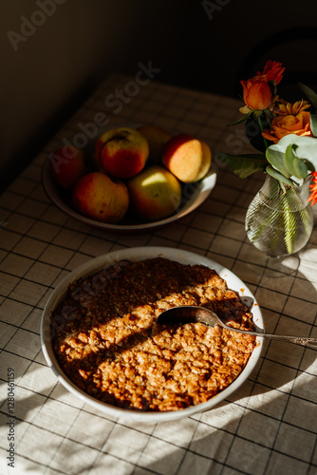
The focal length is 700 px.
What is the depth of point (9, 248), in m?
0.972
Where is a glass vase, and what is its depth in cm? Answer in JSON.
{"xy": [280, 218], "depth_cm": 87.3}
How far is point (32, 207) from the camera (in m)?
1.028
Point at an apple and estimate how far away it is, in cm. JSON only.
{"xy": [101, 198], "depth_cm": 95.3}
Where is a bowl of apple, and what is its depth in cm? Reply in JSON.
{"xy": [129, 178], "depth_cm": 99.7}
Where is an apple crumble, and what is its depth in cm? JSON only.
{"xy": [146, 347], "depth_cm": 83.8}
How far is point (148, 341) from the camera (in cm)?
84.3
